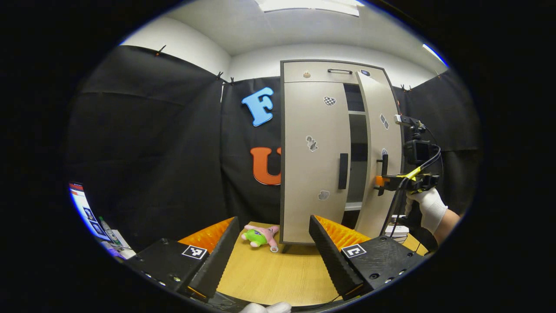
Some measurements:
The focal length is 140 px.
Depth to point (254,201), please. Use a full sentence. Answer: The z-distance from the camera to point (254,201) is 100.6 cm.
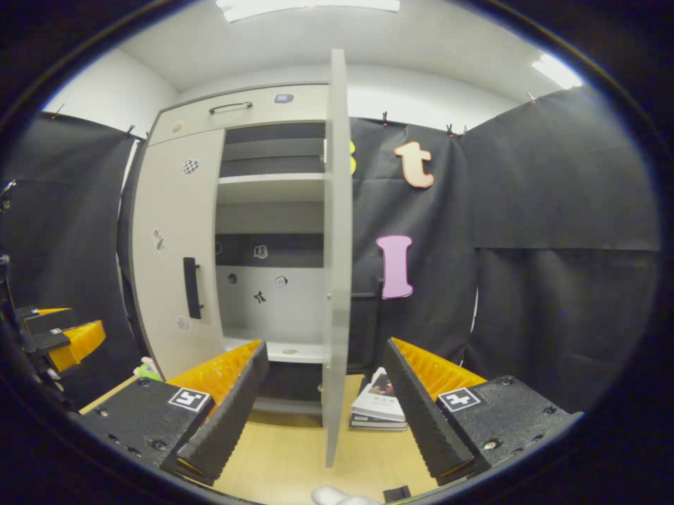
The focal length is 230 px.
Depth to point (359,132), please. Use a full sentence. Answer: The z-distance from the camera to point (359,132) is 92.6 cm.
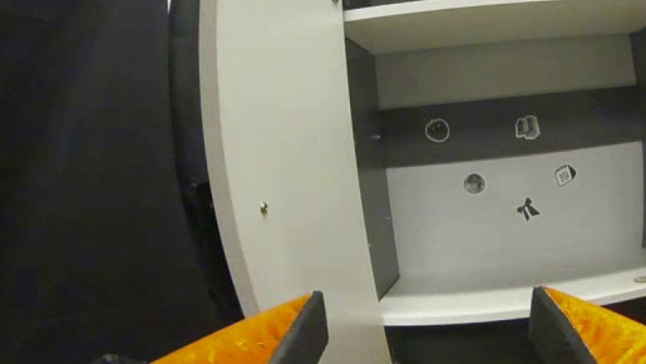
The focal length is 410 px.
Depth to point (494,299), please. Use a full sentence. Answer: The z-distance from the camera to point (494,299) is 51.9 cm.
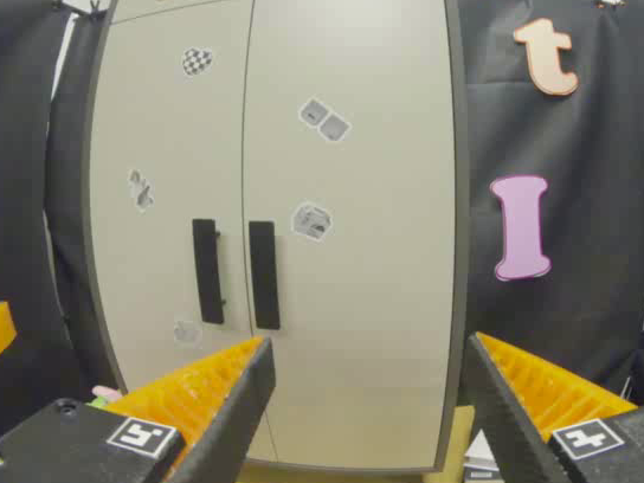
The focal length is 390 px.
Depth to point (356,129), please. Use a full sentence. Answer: The z-distance from the camera to point (356,129) is 38.2 cm.
